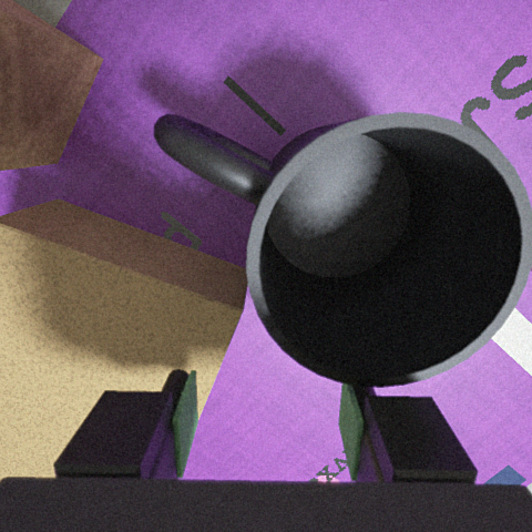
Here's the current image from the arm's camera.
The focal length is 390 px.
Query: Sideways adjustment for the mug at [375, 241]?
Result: right by 1.9 in
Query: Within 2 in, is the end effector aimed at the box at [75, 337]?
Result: nope
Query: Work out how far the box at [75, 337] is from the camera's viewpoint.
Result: 5.6 in
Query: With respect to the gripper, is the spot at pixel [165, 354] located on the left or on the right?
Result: left
